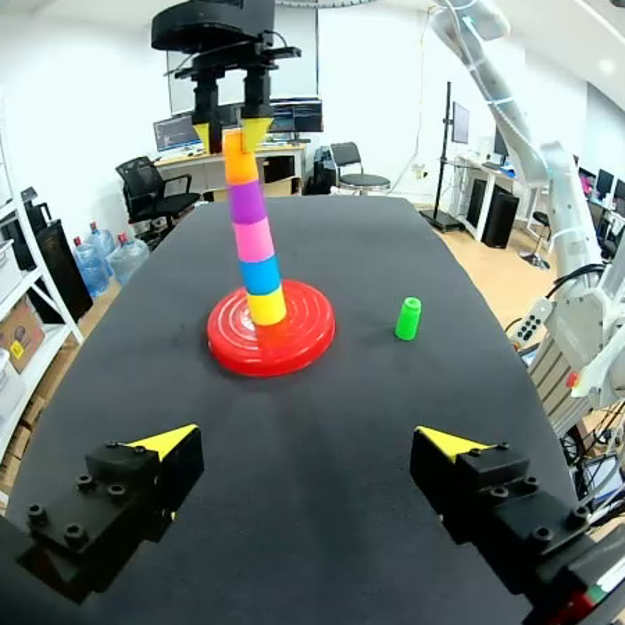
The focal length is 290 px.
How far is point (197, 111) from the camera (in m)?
0.22
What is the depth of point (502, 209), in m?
2.12
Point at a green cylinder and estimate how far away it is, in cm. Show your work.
Pixel: (406, 320)
Opposite edges: (403, 341), (414, 296)
Size in the image = √((414 − 403)² + (341 − 296)²) = 46 px
Physical size ≈ 6.1 cm
Depth = focal length × physical size ÷ size in the image = 290 × 6.1 ÷ 46 = 38.5 cm
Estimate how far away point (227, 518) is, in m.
0.21
